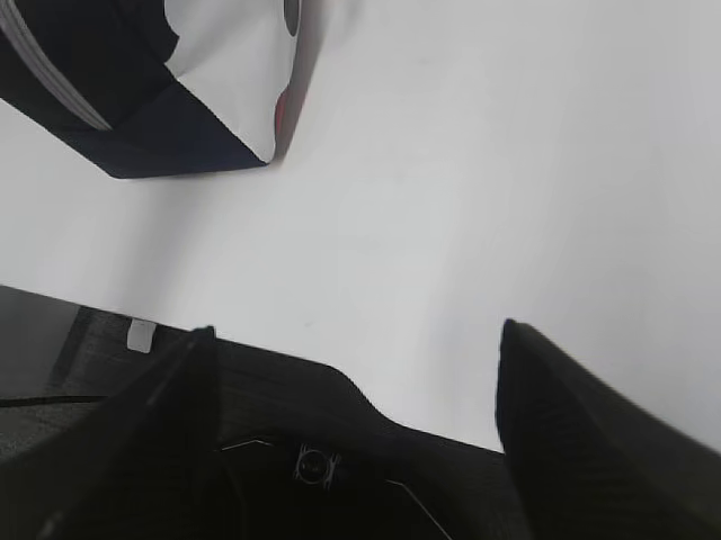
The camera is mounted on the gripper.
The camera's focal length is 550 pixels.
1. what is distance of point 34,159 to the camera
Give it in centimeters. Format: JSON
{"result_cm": 49.0}
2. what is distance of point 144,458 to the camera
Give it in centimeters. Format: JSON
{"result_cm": 8.0}
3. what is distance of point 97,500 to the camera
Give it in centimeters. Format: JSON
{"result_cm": 6.6}
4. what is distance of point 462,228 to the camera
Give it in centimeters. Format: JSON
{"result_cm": 38.0}
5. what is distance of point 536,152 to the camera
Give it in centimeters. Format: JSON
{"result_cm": 38.4}
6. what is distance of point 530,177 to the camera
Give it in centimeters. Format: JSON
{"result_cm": 38.0}
